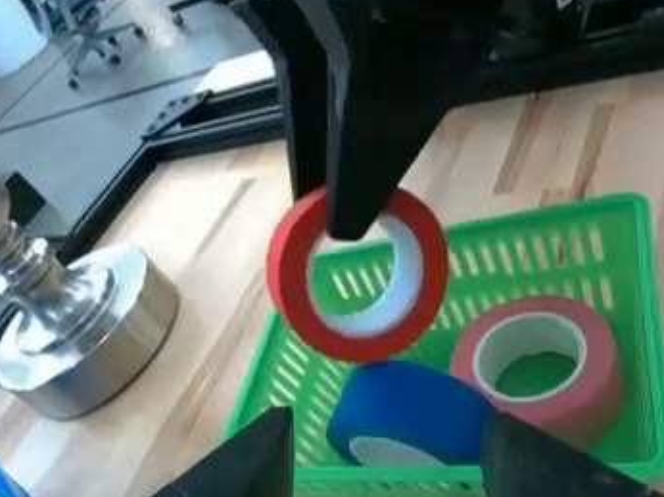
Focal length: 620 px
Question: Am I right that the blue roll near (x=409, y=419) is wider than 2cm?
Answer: Yes

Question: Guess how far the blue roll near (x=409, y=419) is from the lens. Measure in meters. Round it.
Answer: 0.20m

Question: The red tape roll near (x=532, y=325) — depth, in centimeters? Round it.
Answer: 24cm

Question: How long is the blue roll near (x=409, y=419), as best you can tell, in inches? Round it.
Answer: 2in

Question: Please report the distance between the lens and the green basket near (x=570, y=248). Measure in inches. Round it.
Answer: 10in

